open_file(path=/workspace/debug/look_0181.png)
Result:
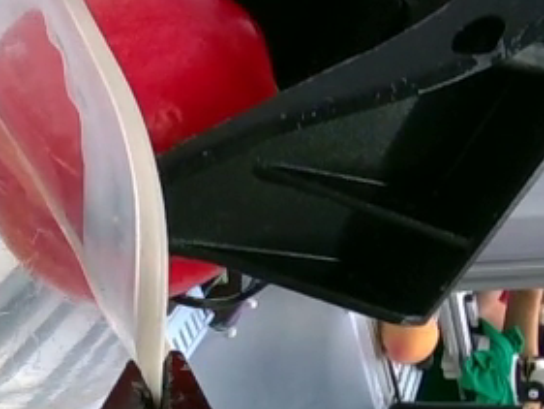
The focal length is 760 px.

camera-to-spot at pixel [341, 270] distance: 0.165 metres
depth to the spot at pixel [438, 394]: 1.385 metres
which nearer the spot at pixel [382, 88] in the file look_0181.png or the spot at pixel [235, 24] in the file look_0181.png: the spot at pixel [382, 88] in the file look_0181.png
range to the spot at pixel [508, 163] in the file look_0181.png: 0.153 metres
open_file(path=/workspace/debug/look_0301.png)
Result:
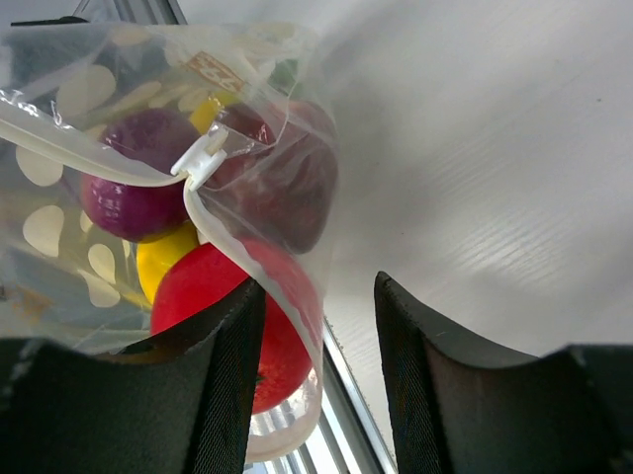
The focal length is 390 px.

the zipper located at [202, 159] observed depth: 0.137 metres
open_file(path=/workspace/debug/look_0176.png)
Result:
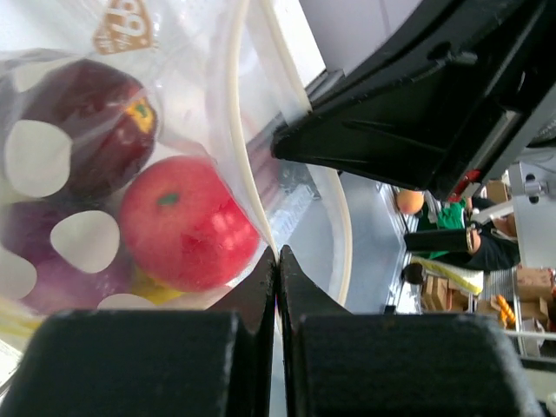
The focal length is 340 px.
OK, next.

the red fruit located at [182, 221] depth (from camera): 0.179 metres
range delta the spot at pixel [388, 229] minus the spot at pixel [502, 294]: -2.876 metres
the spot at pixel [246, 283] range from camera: 0.100 metres
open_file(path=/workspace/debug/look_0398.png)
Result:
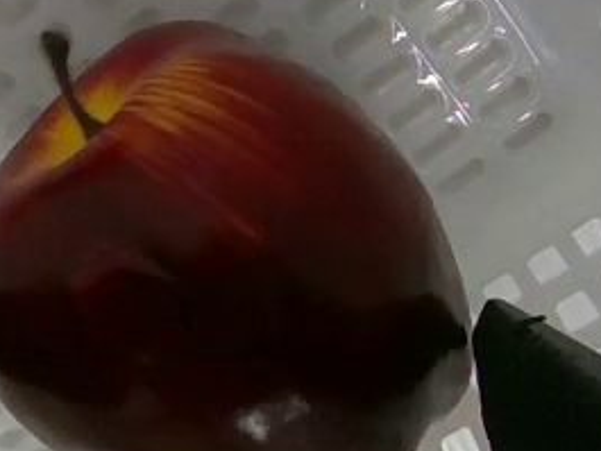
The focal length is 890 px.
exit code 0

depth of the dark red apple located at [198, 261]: 0.120 metres
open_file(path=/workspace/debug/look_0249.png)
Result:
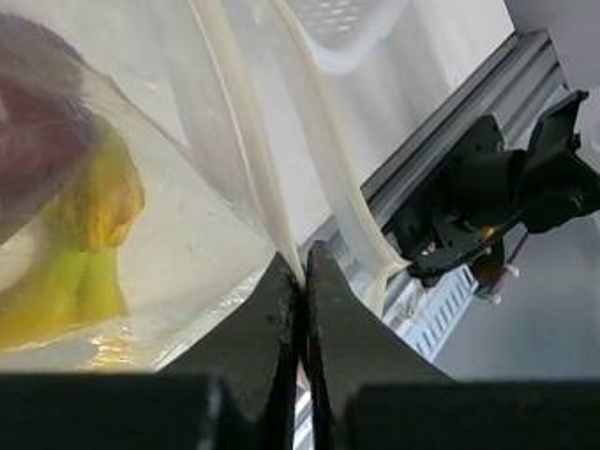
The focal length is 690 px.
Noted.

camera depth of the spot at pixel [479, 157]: 0.585 metres
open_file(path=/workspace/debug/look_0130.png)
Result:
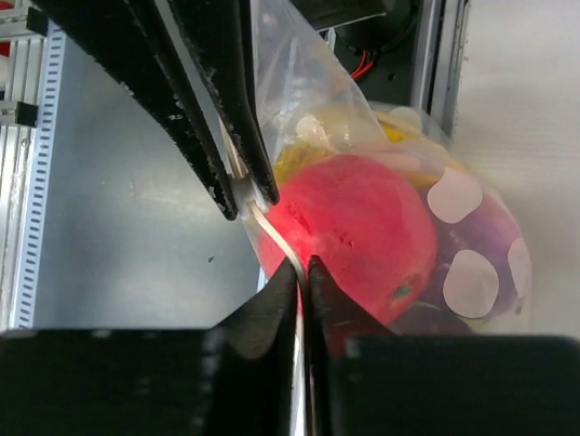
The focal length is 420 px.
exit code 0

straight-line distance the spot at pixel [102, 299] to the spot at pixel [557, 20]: 0.535 metres
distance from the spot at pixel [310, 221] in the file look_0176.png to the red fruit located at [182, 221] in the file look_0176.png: 0.429 metres
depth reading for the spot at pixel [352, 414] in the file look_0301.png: 0.292 metres
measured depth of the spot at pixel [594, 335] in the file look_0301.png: 0.212 metres
